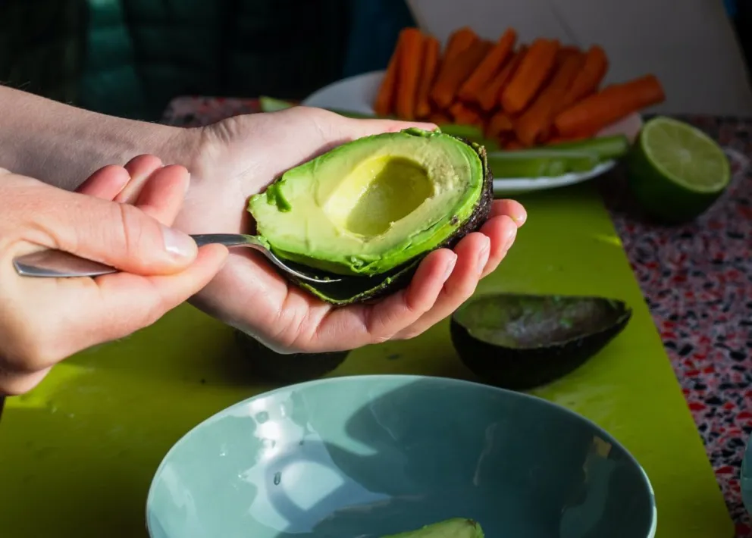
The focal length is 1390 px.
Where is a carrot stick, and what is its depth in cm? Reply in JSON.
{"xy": [609, 106], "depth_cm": 100.0}
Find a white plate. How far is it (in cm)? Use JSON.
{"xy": [368, 91], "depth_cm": 104.6}
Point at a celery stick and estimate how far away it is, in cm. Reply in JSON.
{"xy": [540, 163], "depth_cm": 91.0}
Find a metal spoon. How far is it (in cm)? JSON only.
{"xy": [95, 267], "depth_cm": 55.5}
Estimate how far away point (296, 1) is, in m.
1.309
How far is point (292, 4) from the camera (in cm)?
131.1
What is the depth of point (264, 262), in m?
0.676
